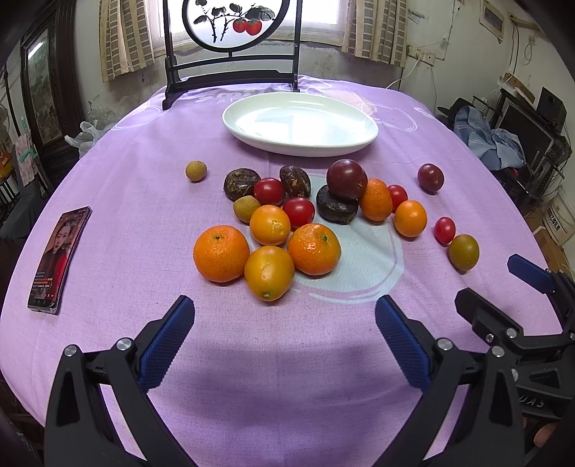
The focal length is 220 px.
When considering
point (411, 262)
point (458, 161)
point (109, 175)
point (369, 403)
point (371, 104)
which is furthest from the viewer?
point (371, 104)

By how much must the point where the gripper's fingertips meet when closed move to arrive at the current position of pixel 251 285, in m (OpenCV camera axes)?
(-0.023, 0.000, 0.022)

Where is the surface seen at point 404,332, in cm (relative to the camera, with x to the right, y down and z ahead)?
(5.0, 4.0, 7.5)

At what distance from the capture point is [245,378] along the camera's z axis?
0.425 ft

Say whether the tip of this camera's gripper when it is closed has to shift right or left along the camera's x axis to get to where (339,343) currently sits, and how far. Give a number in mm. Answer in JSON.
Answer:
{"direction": "right", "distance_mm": 41}

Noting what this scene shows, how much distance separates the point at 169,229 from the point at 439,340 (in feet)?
0.773

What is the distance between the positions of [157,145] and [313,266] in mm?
334

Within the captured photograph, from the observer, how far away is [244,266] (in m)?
0.165

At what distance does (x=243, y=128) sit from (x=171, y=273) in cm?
26.1

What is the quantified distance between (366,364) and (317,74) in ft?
4.183

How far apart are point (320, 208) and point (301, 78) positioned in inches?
23.28

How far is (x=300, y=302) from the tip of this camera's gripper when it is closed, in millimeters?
42

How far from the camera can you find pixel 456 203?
10.01 inches

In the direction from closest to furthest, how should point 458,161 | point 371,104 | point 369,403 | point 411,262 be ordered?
1. point 369,403
2. point 411,262
3. point 458,161
4. point 371,104

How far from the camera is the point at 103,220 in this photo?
0.211 metres

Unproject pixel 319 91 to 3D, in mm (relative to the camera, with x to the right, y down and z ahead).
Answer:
(95, -386, 491)

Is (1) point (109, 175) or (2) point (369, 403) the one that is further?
(1) point (109, 175)

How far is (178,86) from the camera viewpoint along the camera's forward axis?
46.5cm

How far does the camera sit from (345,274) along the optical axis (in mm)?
184

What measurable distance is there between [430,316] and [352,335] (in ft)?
0.260

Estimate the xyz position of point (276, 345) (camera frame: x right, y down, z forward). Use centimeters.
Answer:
(-0.5, 7.9, 14.6)

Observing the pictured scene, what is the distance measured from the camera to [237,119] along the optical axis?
0.338m

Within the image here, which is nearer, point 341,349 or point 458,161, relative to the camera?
point 341,349

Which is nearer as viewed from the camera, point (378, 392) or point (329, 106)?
point (378, 392)

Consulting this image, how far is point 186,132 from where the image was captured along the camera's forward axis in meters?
0.336

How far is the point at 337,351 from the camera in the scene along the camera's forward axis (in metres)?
0.143

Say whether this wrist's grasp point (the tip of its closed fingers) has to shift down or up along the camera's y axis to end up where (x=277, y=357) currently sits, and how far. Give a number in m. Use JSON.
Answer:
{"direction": "down", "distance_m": 0.051}
